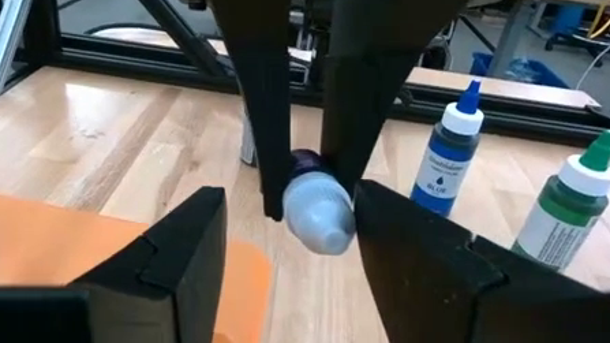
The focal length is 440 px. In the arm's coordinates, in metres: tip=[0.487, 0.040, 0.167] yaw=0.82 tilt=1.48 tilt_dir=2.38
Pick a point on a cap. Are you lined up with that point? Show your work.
Cap: pixel (318, 213)
Where the gripper would land if lowered vertically: (289, 220)
Gap right in the image ≈ 0.006 m
Gap up in the image ≈ -0.004 m
Image right, in the arm's axes = (cos(yaw), sin(yaw)) = (cos(0.82), sin(0.82)) = (0.682, 0.731)
Image up, in the arm's axes = (-sin(yaw), cos(yaw)) = (-0.731, 0.682)
Move = gap right × image right + gap up × image up = 0.006 × (0.682, 0.731) + (-0.004) × (-0.731, 0.682) = (0.007, 0.002) m
New position = tip + move = (0.487, 0.040) + (0.007, 0.002) = (0.494, 0.042) m
Distance to move = √(0.007² + 0.002²) = 0.007 m
Lined up (within 0.02 m)? 0.007 < 0.02, so yes
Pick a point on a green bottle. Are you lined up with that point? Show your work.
Green bottle: pixel (571, 213)
Where the gripper would land if lowered vertically: (289, 220)
Gap right in the image ≈ 0.202 m
Gap up in the image ≈ 0.134 m
Image right, in the arm's axes = (cos(yaw), sin(yaw)) = (cos(0.82), sin(0.82)) = (0.682, 0.731)
Image up, in the arm's axes = (-sin(yaw), cos(yaw)) = (-0.731, 0.682)
Move = gap right × image right + gap up × image up = 0.202 × (0.682, 0.731) + 0.134 × (-0.731, 0.682) = (0.040, 0.239) m
New position = tip + move = (0.487, 0.040) + (0.040, 0.239) = (0.527, 0.279) m
Distance to move = √(0.040² + 0.239²) = 0.242 m
Lined up (within 0.02 m)? 0.242 ≥ 0.02, so no
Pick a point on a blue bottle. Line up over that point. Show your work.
Blue bottle: pixel (449, 159)
Where the gripper would land if lowered vertically: (289, 220)
Gap right in the image ≈ 0.150 m
Gap up in the image ≈ 0.197 m
Image right, in the arm's axes = (cos(yaw), sin(yaw)) = (cos(0.82), sin(0.82)) = (0.682, 0.731)
Image up, in the arm's axes = (-sin(yaw), cos(yaw)) = (-0.731, 0.682)
Move = gap right × image right + gap up × image up = 0.150 × (0.682, 0.731) + 0.197 × (-0.731, 0.682) = (-0.042, 0.244) m
New position = tip + move = (0.487, 0.040) + (-0.042, 0.244) = (0.445, 0.284) m
Distance to move = √((-0.042)² + 0.244²) = 0.248 m
Lined up before the move (within 0.02 m)? 0.248 ≥ 0.02, so no
